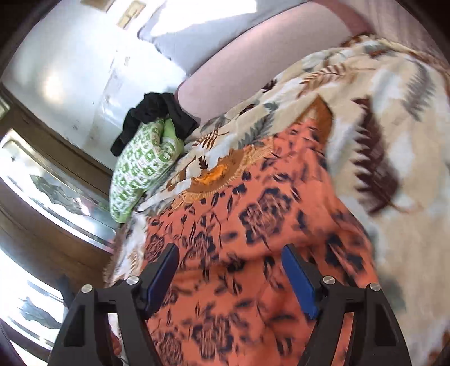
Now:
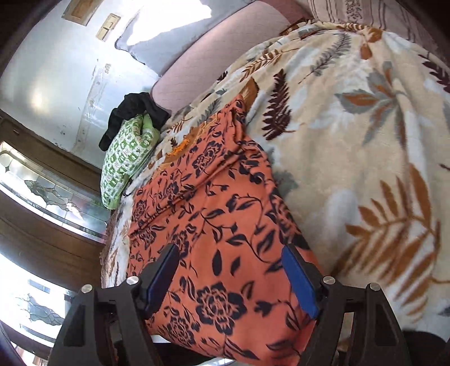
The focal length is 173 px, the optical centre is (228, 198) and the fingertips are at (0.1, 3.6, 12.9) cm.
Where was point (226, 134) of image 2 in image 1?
[303, 186]
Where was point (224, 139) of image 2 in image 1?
[298, 192]
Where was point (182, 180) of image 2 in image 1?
[222, 239]
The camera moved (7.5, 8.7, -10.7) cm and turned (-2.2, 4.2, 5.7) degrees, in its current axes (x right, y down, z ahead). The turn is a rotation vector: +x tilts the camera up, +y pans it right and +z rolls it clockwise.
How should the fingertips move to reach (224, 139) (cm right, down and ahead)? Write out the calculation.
In image 1: (298, 192)
Lens distortion: small
Corrected for the turn = (298, 192) rotated by (2.2, -4.2, -5.7) degrees = (283, 179)
Disparity in x = 283 - 224 = 59 px
Pixels from centre = 283 - 228 = 55 px
Depth = (focal length * move right - pixels from centre * move ahead) / disparity = (173 * 7.5 - 55 * (-10.7)) / 59 = (1297.5 - (-588.5)) / 59 = 1886 / 59 = 32.0 cm
Right of the camera: about -0.7 cm
Down from the camera: about -11.3 cm
From the fingertips = (right, down, depth) - fingertips = (-0.7, -11.3, 32.0) - (0.1, 3.6, 12.9) = (-0.8, -14.9, 19.1) cm
Between the fingers? no
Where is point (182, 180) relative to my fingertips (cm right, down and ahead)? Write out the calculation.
In image 1: (222, 239)
Lens distortion: small
Corrected for the turn = (222, 239) rotated by (2.2, -4.2, -5.7) degrees = (213, 233)
Disparity in y = 233 - 180 = 53 px
Pixels from centre = 233 - 198 = 35 px
Depth = (focal length * move down - pixels from centre * move ahead) / disparity = (173 * 8.7 - 35 * (-10.7)) / 53 = (1505.1 - (-374.5)) / 53 = 1879.6 / 53 = 35.5 cm
Right of the camera: about -9.7 cm
Down from the camera: about -3.7 cm
From the fingertips = (right, down, depth) - fingertips = (-9.7, -3.7, 35.5) - (0.1, 3.6, 12.9) = (-9.8, -7.3, 22.6) cm
Between the fingers? no
